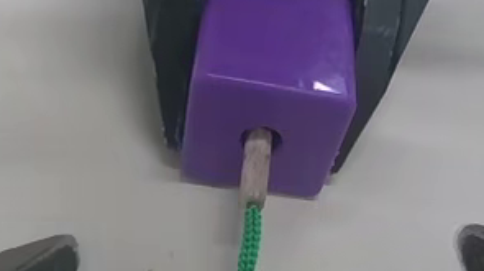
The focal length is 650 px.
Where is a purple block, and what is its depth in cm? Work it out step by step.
Position in the image: (274, 46)
Opposite edges: (192, 76), (355, 102)
Apparent size = √((355 - 192)² + (102 - 76)²) = 165 px
Physical size ≈ 2.7 cm
Distance = focal length × physical size / apparent size = 650 × 2.7 / 165 = 10.6 cm
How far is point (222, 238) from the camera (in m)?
0.116
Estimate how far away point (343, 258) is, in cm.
11.5
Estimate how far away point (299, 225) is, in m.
0.119
